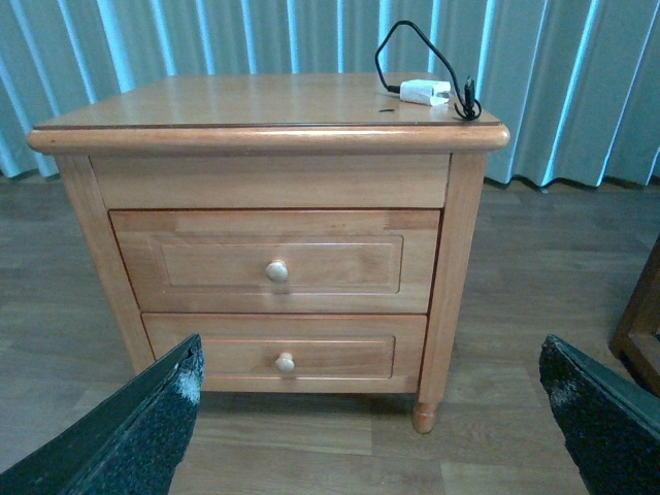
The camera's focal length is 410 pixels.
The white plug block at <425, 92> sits 0.436 m from the gripper's fingertips.
